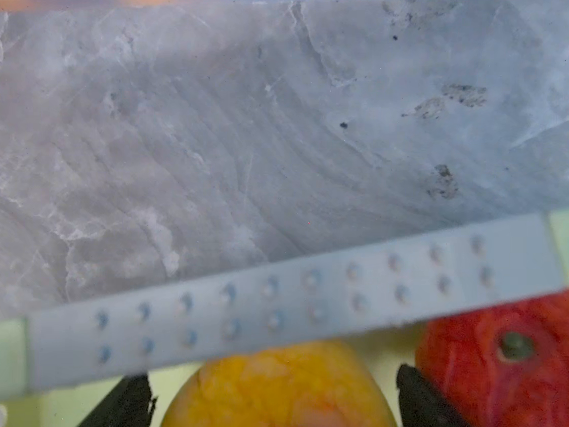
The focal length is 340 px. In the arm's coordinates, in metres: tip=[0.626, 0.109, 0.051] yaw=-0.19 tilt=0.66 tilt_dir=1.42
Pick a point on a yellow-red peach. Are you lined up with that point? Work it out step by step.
Yellow-red peach: pixel (275, 422)
Where the gripper would land, going straight down: (275, 387)
Offset right in the image: about 0.000 m
Offset up in the image: about 0.001 m
Image right, in the arm's axes = (cos(yaw), sin(yaw)) = (cos(-0.19), sin(-0.19)) = (0.982, -0.189)
Image up, in the arm's axes = (-sin(yaw), cos(yaw)) = (0.189, 0.982)
Move = offset right * image right + offset up * image up = 0.000 * (0.982, -0.189) + 0.001 * (0.189, 0.982) = (0.000, 0.001) m
Target = tip + move = (0.626, 0.109) + (0.000, 0.001) = (0.626, 0.110) m
Distance to move = sqrt(0.000^2 + 0.001^2) = 0.001 m
Lined up (within 0.02 m)? 0.001 < 0.02, so yes
